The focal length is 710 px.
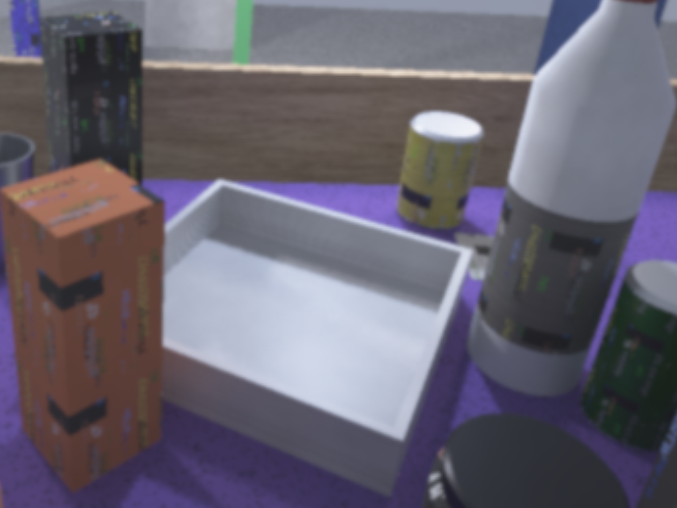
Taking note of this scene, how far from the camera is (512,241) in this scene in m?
0.55

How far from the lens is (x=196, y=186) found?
31.76 inches

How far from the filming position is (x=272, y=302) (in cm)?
63.6

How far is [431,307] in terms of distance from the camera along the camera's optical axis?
66.6cm

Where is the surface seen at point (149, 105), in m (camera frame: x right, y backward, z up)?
(-0.235, -0.851, 0.186)

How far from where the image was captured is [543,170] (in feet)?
1.67

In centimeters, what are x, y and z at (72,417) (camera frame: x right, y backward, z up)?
(-15.7, -41.3, -9.6)

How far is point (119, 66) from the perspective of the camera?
61.4 cm

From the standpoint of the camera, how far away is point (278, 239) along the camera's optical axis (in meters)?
0.72

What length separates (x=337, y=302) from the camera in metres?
0.65

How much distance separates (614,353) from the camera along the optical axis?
53.9 centimetres
